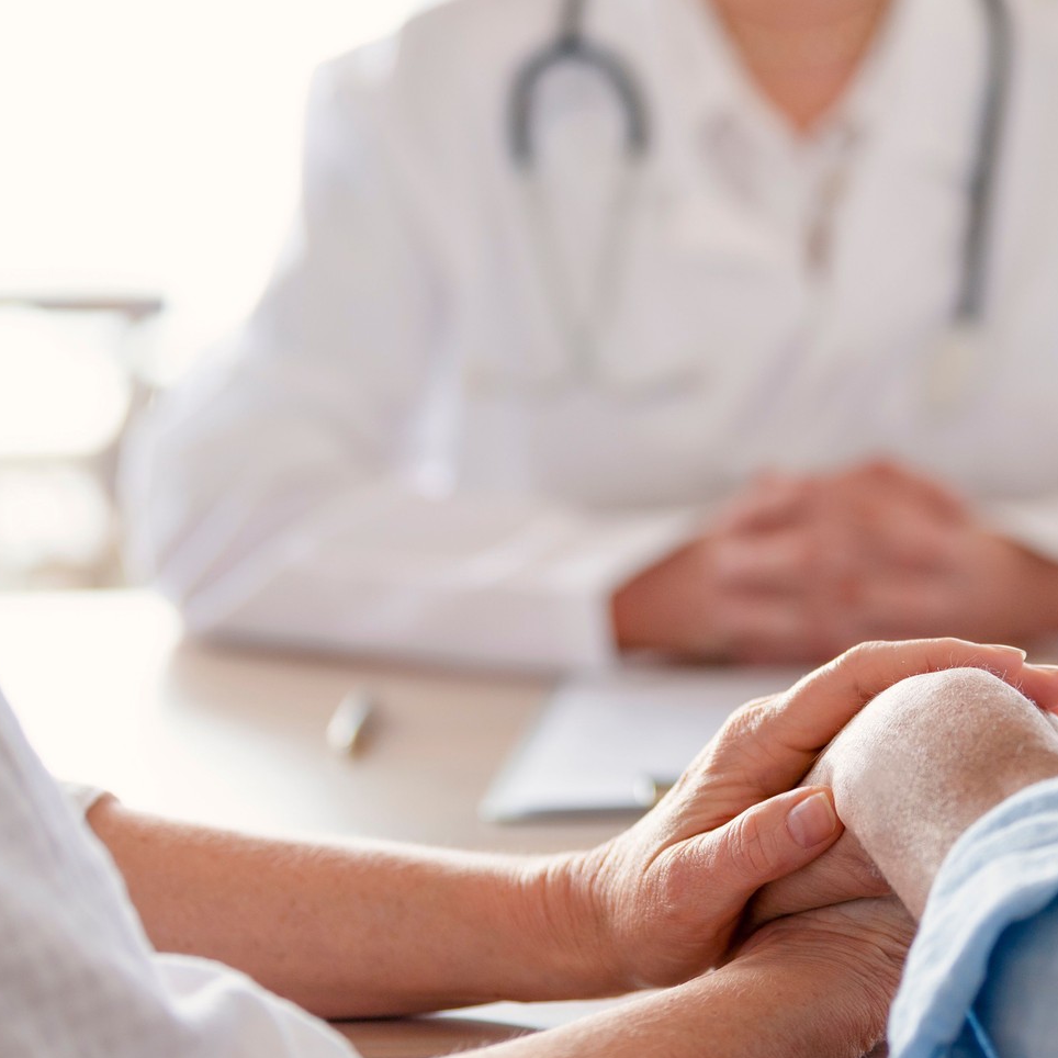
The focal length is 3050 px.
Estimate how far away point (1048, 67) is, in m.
1.296
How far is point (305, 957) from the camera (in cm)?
86.2
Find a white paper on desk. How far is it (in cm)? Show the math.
Pixel: (621, 736)
Edge pixels: (482, 803), (798, 668)
Apparent size = √((798 − 482)² + (803 − 668)²) = 344 px
True size ≈ 11.6 cm
Distance from the camera = focal length × true size / apparent size = 3050 × 11.6 / 344 = 102.8 cm
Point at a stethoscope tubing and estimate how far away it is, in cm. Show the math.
Pixel: (640, 123)
Edge pixels: (514, 77), (999, 157)
Apparent size = √((999 − 514)² + (157 − 77)²) = 492 px
True size ≈ 20.5 cm
Distance from the camera = focal length × true size / apparent size = 3050 × 20.5 / 492 = 127.1 cm
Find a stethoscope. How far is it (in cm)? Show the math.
Pixel: (638, 150)
Edge pixels: (520, 189), (992, 201)
Apparent size = √((992 − 520)² + (201 − 189)²) = 472 px
True size ≈ 19.7 cm
Distance from the camera = focal length × true size / apparent size = 3050 × 19.7 / 472 = 127.3 cm
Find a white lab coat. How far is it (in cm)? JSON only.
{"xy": [792, 338], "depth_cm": 127.3}
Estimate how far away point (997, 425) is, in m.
1.293
